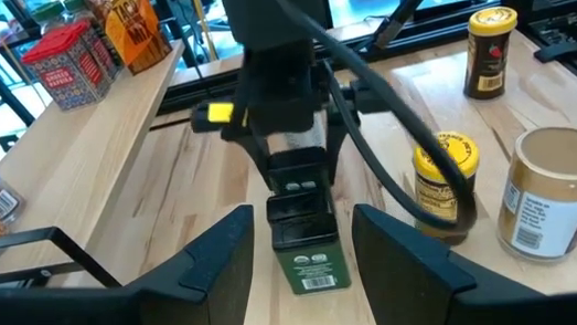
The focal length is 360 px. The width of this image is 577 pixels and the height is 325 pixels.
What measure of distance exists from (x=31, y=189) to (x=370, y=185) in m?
0.37

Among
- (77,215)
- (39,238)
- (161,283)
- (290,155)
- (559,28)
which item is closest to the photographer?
(161,283)

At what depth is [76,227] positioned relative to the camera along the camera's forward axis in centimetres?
28.4

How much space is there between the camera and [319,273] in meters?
0.33

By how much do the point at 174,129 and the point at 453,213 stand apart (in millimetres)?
494

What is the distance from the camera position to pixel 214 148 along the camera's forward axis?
0.57 metres

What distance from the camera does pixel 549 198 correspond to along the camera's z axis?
26.5 cm

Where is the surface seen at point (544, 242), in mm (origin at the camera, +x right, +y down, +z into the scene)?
(206, 65, 299)

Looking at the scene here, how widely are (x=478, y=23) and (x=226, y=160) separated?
373 millimetres

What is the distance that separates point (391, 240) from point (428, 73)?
0.56 metres

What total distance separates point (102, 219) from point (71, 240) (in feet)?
0.14

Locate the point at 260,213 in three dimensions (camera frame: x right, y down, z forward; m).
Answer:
(-0.035, 0.064, 0.445)

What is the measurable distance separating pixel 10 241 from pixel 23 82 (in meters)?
3.78

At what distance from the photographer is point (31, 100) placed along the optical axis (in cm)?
291.2

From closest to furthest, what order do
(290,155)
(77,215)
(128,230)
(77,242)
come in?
1. (77,242)
2. (77,215)
3. (290,155)
4. (128,230)

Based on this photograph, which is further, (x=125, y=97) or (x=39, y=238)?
(x=125, y=97)

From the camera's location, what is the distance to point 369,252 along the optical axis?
94 millimetres

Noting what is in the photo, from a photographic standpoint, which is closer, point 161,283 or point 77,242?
point 161,283

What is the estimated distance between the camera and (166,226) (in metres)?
0.47

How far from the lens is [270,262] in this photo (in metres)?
0.39

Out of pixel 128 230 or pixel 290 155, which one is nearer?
pixel 290 155

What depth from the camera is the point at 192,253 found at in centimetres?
7.3

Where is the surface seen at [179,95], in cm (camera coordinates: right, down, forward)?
(-22.3, -13.6, 71.4)
